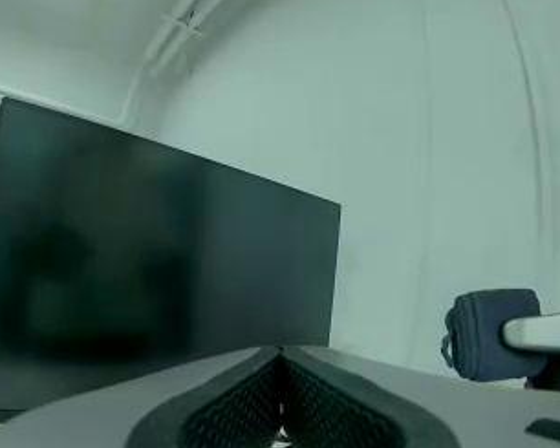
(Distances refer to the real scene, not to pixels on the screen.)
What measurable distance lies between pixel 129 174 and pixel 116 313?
0.170 m

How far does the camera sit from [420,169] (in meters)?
0.743

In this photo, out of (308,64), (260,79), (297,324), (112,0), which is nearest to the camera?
(297,324)

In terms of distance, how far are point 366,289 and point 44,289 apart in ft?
2.524

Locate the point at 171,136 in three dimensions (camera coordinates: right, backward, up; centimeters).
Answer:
(-111.9, -264.3, 90.1)

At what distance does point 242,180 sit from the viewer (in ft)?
1.387

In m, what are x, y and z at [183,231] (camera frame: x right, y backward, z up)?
(-0.129, -0.359, -0.010)

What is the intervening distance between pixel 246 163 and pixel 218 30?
191.5cm

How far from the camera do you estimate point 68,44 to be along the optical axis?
88.00 inches

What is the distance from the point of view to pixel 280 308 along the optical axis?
48.2 cm

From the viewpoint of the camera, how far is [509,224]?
1.784 ft

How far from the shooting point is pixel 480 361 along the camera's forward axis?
7.26 inches

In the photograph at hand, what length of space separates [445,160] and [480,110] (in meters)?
0.171

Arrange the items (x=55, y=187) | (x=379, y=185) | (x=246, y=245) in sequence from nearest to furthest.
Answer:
(x=55, y=187), (x=246, y=245), (x=379, y=185)

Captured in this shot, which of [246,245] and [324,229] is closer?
[246,245]

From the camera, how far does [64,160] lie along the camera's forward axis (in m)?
0.256

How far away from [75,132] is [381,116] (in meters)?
0.883

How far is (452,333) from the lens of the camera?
0.712 feet

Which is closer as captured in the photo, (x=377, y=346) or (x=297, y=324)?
(x=297, y=324)

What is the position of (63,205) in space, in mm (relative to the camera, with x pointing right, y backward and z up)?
(-238, -257, 19)

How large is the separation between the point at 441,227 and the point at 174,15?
2.493m

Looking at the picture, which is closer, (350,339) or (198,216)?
(198,216)

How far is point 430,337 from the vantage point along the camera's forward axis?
2.074 feet
